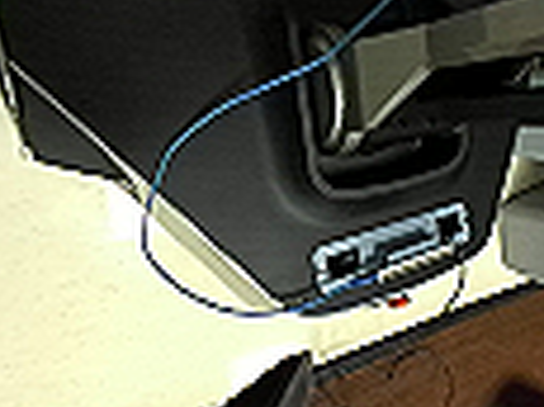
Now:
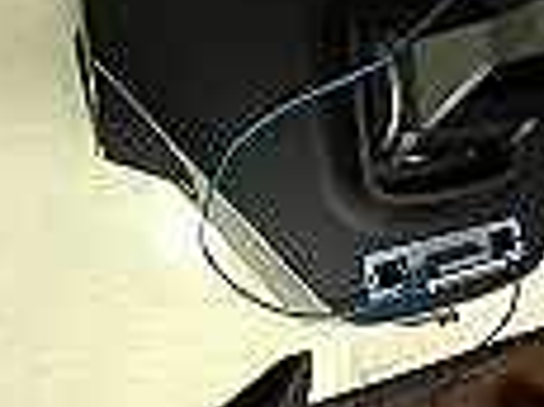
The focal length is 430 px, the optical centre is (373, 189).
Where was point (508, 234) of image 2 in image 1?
[455, 219]
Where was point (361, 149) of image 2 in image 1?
[307, 147]
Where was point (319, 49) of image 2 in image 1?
[258, 43]
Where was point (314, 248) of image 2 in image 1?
[262, 246]
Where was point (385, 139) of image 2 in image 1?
[329, 138]
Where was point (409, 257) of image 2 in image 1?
[360, 248]
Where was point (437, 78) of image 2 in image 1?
[377, 80]
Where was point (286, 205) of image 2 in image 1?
[231, 206]
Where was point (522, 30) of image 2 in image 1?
[456, 39]
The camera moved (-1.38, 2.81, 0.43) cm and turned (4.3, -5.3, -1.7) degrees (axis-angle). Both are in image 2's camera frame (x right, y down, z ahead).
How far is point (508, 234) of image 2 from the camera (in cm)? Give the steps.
In image 1: (455, 219)
Lens distortion: small
With the camera's turn undone = (455, 219) rotated by (-4.3, 5.3, 1.7) degrees = (497, 256)
Shift in y = 256 − 234 = 22 px
Pixels from centre = 256 − 189 = 67 px
Depth = (focal length × move down − pixels from centre × move ahead) / shift = (430 × 2.81 − 67 × 0.43) / 22 = (1208.3 − 28.81) / 22 = 1179.49 / 22 = 53.6 cm
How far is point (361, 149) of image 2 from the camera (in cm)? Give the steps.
In image 1: (307, 147)
Lens distortion: small
With the camera's turn undone = (307, 147) rotated by (-4.3, 5.3, 1.7) degrees = (348, 178)
Shift in y = 178 − 149 = 29 px
Pixels from centre = 178 − 189 = -11 px
Depth = (focal length × move down − pixels from centre × move ahead) / shift = (430 × 2.81 − (-11) × 0.43) / 29 = (1208.3 − (-4.73)) / 29 = 1213.03 / 29 = 41.8 cm
